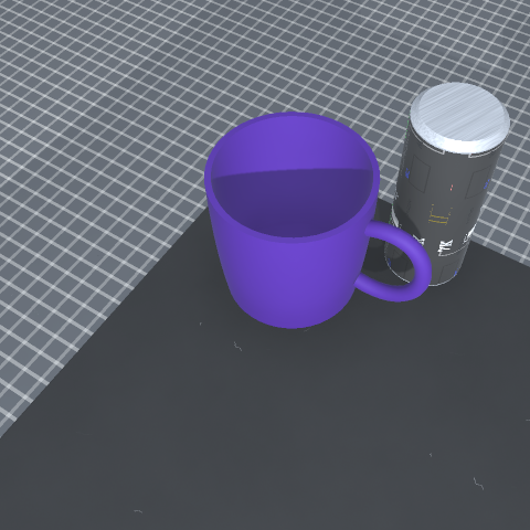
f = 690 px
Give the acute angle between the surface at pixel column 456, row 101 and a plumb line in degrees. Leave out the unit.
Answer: 90
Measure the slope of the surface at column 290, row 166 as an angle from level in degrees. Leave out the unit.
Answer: 88
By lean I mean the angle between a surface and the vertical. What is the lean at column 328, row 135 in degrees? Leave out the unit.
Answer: 0
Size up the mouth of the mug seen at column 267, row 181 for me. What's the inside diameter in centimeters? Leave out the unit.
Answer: 9.1
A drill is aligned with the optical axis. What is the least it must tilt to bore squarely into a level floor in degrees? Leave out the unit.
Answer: 35
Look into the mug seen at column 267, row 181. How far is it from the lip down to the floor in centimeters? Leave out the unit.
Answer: 9.6
